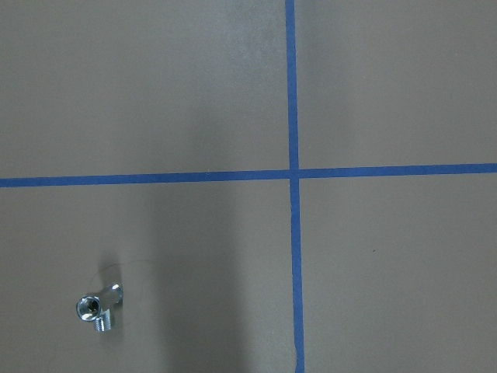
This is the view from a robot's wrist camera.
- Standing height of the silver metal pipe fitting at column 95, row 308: 6.2 centimetres
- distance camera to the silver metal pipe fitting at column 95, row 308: 34.5 centimetres
